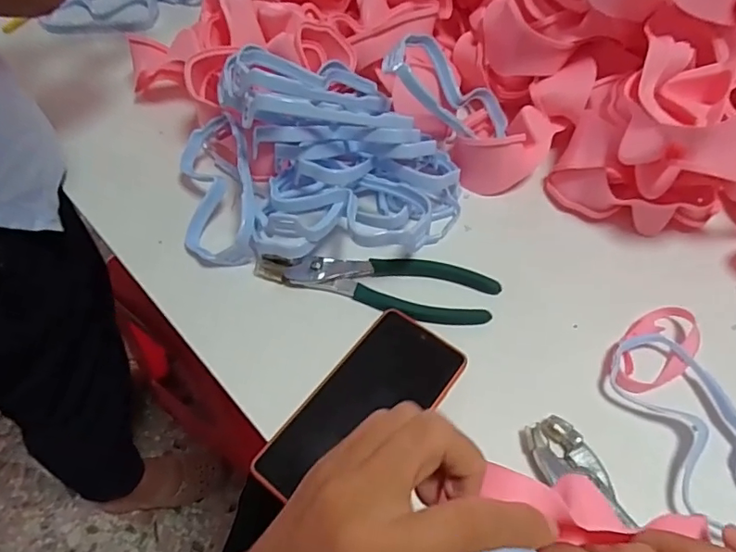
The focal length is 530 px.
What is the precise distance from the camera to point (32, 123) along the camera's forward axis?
0.462m

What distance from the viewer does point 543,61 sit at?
0.513 metres

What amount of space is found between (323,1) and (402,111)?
242 millimetres

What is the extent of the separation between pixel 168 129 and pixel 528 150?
387mm

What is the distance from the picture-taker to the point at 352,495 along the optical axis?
19.5 cm

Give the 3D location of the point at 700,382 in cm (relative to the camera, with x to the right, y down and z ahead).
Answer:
(24.9, 8.0, 39.6)

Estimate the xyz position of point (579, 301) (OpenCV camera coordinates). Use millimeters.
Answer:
(206, 25, 514)

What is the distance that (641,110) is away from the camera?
0.425m

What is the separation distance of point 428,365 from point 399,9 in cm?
39.8

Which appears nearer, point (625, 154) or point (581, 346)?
point (625, 154)

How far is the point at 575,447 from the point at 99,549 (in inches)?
41.52

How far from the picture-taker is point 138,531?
106.1cm

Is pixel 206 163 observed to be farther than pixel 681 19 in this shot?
Yes

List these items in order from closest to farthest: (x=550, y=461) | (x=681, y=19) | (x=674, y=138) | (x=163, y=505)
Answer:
1. (x=550, y=461)
2. (x=674, y=138)
3. (x=681, y=19)
4. (x=163, y=505)

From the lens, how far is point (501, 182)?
518 mm

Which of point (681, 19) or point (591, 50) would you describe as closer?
point (681, 19)

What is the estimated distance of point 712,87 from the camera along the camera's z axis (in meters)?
0.457

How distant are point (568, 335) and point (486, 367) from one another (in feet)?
0.280

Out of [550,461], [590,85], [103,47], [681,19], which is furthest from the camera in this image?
[103,47]

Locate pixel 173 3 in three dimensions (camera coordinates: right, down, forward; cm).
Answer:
(-27.1, -38.0, 73.6)

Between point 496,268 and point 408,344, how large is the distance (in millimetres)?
171

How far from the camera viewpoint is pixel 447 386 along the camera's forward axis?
392 mm

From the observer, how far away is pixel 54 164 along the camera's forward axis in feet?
1.644
